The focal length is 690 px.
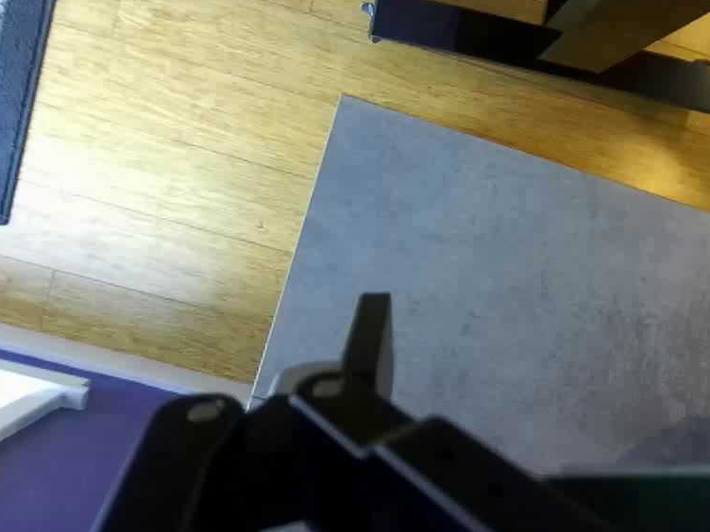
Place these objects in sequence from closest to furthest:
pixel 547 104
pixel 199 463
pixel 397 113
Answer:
pixel 199 463
pixel 397 113
pixel 547 104

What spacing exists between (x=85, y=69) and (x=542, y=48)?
81.5cm

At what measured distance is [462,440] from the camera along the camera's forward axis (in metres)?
0.10

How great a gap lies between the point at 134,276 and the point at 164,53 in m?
0.41

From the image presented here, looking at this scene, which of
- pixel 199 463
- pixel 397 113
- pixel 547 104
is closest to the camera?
pixel 199 463

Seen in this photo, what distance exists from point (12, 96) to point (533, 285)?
1.16m

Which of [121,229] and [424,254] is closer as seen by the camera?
[424,254]

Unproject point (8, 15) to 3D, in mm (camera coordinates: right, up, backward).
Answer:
(-607, 447, -1308)

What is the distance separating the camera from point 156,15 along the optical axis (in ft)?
4.20

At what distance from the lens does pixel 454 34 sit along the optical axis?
1.16 meters

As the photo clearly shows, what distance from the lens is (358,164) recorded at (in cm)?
49.4

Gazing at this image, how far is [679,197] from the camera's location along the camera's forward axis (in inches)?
48.64

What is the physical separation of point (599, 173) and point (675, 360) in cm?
81.8

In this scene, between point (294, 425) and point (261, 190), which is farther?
point (261, 190)

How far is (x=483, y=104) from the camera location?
124.4 cm

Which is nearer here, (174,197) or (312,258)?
(312,258)

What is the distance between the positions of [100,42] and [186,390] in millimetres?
643

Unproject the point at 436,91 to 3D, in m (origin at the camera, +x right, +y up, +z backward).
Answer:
(0.150, 0.321, -1.249)

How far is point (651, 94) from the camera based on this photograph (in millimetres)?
1164

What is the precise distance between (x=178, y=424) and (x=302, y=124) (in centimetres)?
120.7

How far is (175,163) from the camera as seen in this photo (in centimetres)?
131.6

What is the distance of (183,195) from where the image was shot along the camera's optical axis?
132.2cm

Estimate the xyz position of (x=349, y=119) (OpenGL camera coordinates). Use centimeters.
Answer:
(-0.3, 10.4, -49.2)
